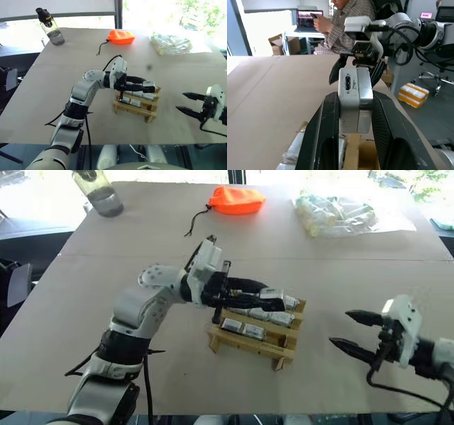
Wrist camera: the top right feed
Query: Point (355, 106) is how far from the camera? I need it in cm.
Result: 8.4
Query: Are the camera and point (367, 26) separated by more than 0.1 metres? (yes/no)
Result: yes
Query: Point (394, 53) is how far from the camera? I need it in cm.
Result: 30.5
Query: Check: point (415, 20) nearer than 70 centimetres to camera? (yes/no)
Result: yes
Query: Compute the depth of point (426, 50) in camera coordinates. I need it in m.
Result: 0.325
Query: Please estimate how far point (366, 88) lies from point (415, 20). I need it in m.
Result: 0.288
